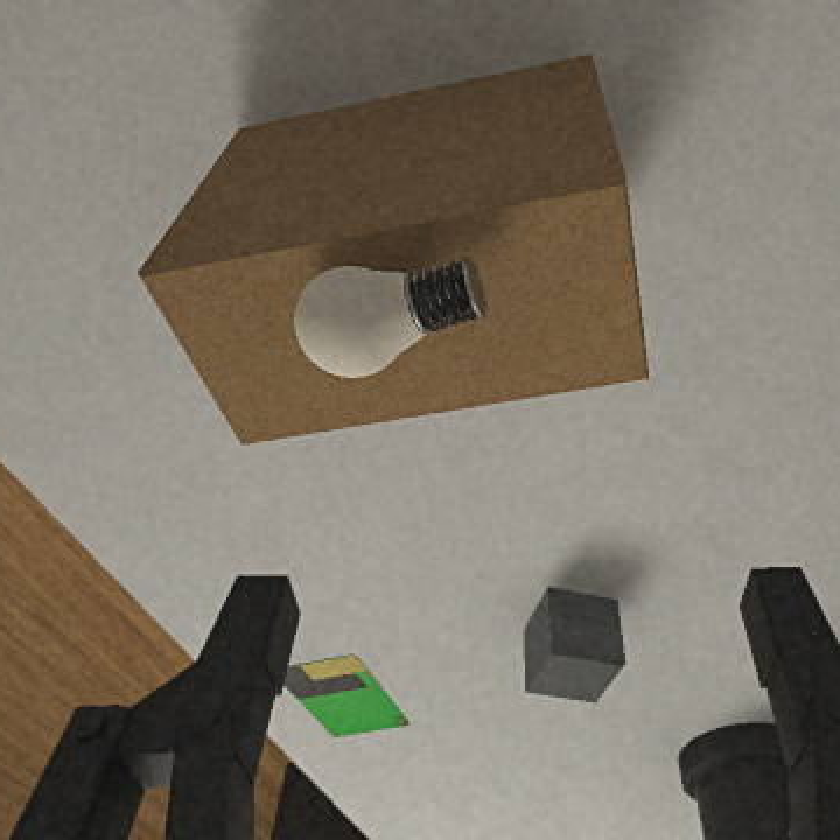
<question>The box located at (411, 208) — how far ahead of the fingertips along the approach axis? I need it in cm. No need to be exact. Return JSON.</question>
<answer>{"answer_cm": 8}</answer>
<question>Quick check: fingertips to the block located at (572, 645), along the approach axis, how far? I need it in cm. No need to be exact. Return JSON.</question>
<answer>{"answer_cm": 13}</answer>
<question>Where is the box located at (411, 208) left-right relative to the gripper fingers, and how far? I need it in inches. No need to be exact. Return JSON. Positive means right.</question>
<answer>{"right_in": -1}</answer>
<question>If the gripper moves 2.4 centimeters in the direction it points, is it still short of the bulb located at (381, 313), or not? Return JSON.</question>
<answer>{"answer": true}</answer>
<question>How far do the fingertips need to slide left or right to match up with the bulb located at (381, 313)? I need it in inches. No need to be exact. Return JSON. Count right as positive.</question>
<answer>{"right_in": -1}</answer>
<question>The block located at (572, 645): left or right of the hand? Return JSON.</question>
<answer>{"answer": "right"}</answer>
